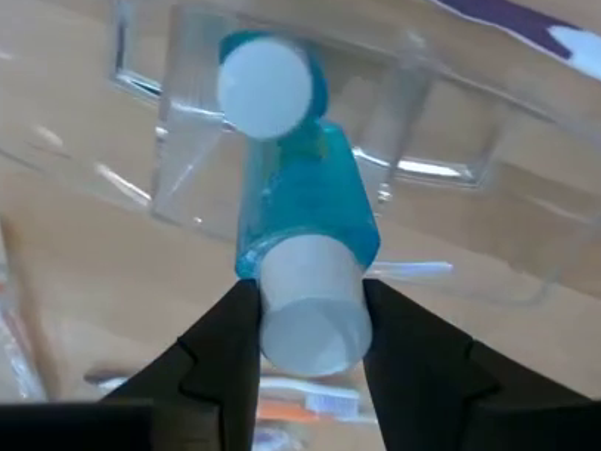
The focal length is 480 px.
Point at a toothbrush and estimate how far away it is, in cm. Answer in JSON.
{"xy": [591, 53], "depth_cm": 17.6}
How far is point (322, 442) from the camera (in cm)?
32.2
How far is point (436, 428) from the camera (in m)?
0.068
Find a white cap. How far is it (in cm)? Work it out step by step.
Location: (316, 317)
Edges: (313, 235), (317, 374)
Size in the image = √((317 - 313)² + (374 - 235)²) = 139 px
Actual size ≈ 2.8 cm
Distance from the camera = focal length × actual size / size in the image = 480 × 2.8 / 139 = 9.7 cm
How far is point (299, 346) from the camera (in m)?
0.092
